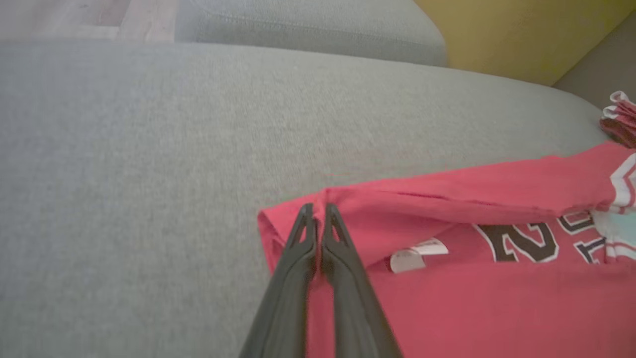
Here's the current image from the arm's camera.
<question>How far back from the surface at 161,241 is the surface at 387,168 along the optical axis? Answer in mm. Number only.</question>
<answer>63</answer>
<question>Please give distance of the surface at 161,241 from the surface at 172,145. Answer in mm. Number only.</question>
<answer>68</answer>
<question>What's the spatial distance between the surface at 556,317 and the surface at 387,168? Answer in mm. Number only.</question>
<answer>144</answer>
